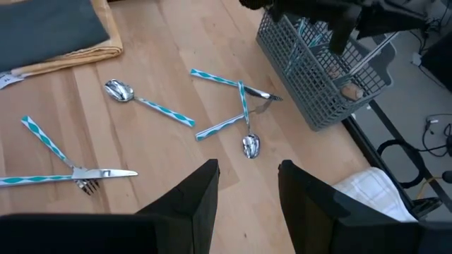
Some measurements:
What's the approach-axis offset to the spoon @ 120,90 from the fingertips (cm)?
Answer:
Estimated 37.8 centimeters.
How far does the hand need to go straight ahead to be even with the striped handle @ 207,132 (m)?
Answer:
Close to 0.345 meters.
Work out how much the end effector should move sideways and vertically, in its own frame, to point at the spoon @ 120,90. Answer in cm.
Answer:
To line the gripper up with the spoon @ 120,90 in its own frame, it should move 23.6 centimeters to the left and 3.7 centimeters down.
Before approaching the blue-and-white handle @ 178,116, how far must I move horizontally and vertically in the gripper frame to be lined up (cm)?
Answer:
Go 11.4 centimeters to the left and 9.0 centimeters down.
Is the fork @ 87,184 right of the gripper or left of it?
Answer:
Left, judging by the image.
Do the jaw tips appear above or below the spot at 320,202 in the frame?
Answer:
The jaw tips appear above the spot at 320,202 in the frame.
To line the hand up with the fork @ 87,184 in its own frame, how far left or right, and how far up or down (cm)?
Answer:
The sideways and vertical offset from the gripper's axis to the fork @ 87,184 is 26.1 centimeters to the left and 18.0 centimeters down.
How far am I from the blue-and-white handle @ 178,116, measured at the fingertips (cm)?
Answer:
The gap is 39.0 centimeters.
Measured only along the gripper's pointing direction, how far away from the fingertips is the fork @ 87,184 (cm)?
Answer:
24.7 centimeters.
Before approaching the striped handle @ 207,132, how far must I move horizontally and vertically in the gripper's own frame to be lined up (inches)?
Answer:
Aligning the claw with the striped handle @ 207,132 in the gripper's own frame takes 2.0 inches to the left and 4.7 inches down.
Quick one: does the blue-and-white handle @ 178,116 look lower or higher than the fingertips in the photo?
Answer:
In the photo, the blue-and-white handle @ 178,116 appears higher than the fingertips.
